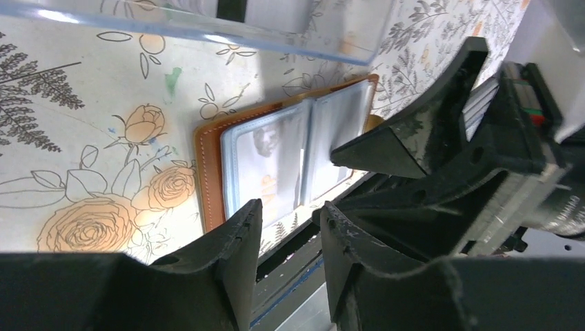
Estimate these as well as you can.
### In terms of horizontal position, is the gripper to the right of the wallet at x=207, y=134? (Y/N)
Y

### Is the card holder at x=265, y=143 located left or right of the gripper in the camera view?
left

